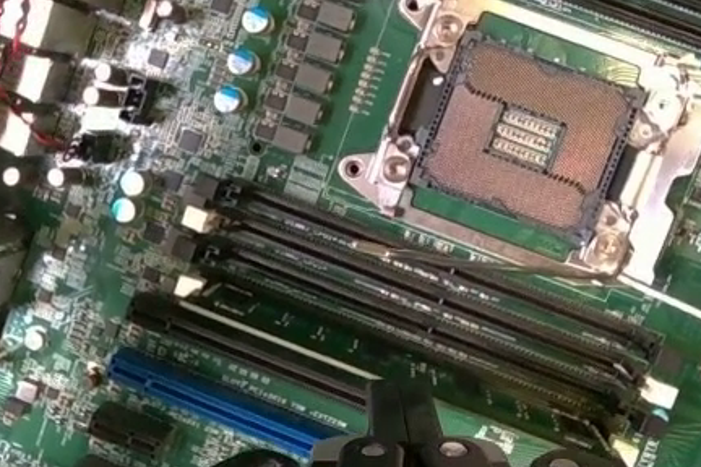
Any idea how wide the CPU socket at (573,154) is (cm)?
8.5 cm
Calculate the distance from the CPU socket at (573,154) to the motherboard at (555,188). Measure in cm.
1.2 cm
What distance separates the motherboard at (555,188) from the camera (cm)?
20.1 cm
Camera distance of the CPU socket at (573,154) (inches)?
7.9 in
